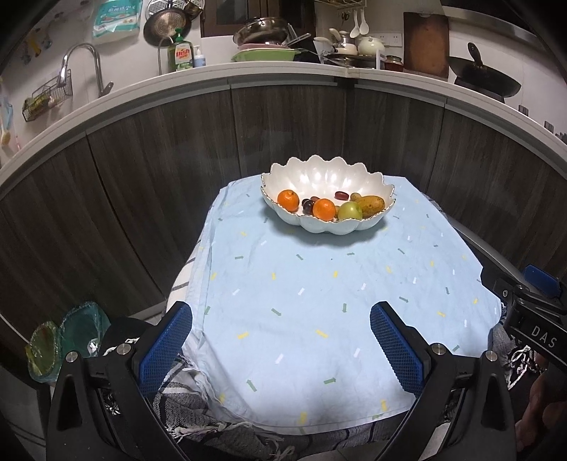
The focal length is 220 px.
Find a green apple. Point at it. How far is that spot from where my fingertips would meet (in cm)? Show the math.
Where the fingertips would meet: at (280, 297), depth ~ 13.1 cm
Green apple: at (349, 211), depth ~ 37.9 cm
Ahead = object depth - fingertip depth = 37.9 - 13.1 = 24.8 cm
Right of the fingertips ~ 12.4 cm
Down from the fingertips ~ -8.8 cm
Distance = sqrt(ahead**2 + right**2 + down**2) = sqrt(24.8**2 + 12.4**2 + (-8.8)**2) = 29.1 cm
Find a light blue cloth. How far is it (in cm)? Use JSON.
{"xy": [319, 284], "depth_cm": 31.5}
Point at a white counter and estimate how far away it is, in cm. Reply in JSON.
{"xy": [248, 67], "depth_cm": 42.7}
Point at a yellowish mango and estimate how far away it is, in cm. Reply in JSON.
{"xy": [370, 205], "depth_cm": 38.9}
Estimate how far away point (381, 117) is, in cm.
57.2
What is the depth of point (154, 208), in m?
0.530
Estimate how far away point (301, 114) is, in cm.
61.4
